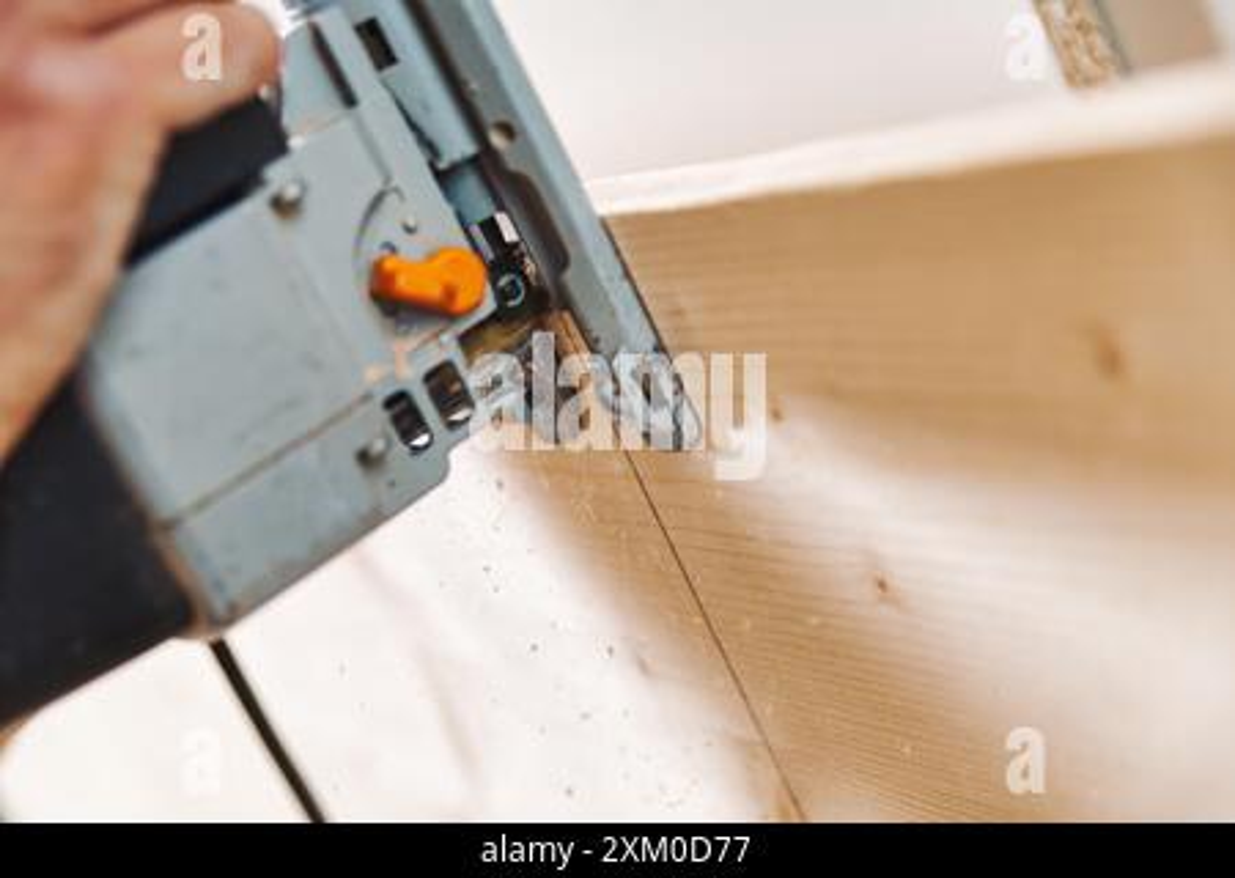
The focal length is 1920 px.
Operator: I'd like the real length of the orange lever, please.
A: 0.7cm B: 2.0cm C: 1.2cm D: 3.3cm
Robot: D
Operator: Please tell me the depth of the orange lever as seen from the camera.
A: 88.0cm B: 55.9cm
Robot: B
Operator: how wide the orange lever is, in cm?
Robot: 1.7cm
